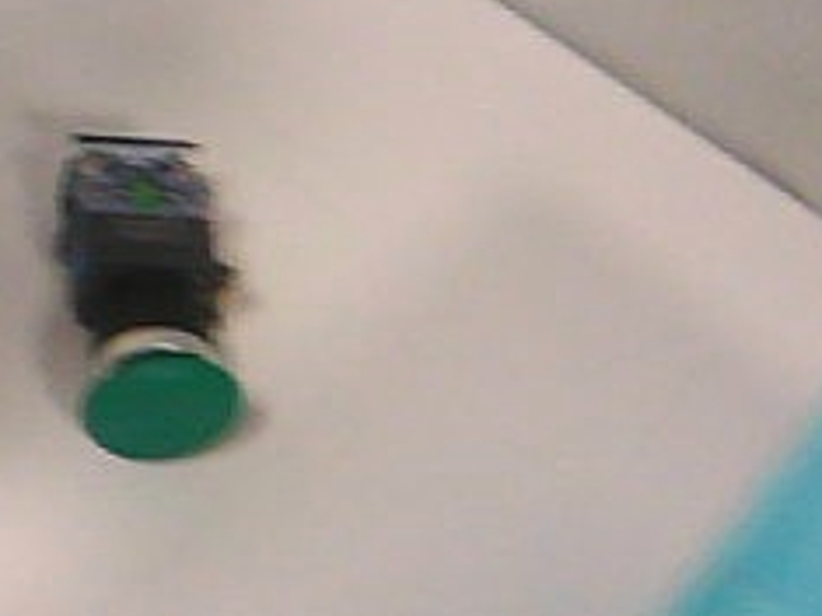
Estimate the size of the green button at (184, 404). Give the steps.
Physical size ≈ 3.6 cm
Edges: (85, 404), (239, 404)
Size in the image = 239 - 85 = 154 px
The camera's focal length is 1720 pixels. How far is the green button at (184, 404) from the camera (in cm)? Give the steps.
Depth = focal length × physical size / size in the image = 1720 × 3.6 / 154 = 40.2 cm
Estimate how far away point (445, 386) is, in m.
0.455
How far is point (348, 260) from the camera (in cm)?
46.8
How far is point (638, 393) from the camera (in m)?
0.468
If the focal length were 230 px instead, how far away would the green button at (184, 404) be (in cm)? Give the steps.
Depth = focal length × physical size / size in the image = 230 × 3.6 / 154 = 5.4 cm
